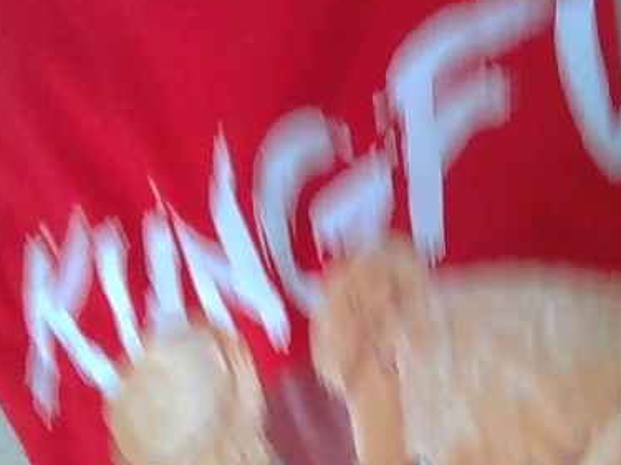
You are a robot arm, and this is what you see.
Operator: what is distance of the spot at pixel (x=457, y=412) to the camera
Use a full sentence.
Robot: The camera sees the spot at pixel (x=457, y=412) at a depth of 18.6 centimetres.
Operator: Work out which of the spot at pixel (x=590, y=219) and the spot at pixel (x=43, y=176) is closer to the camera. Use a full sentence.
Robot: Between the spot at pixel (x=590, y=219) and the spot at pixel (x=43, y=176), the one that comes first in depth is the spot at pixel (x=590, y=219).
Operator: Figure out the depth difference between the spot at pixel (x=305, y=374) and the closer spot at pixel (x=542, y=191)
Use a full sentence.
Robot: Subtracting the depth of the spot at pixel (x=542, y=191) from that of the spot at pixel (x=305, y=374) gives 3.5 centimetres.
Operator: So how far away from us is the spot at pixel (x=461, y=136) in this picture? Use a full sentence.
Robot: Looking through the camera, the spot at pixel (x=461, y=136) is about 17.9 centimetres away.
